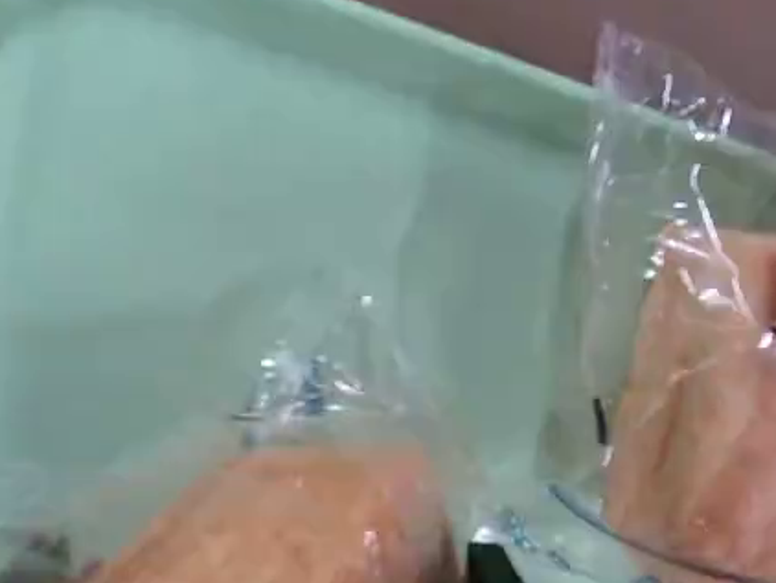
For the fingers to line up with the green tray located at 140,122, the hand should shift 0.03 metres to the left.
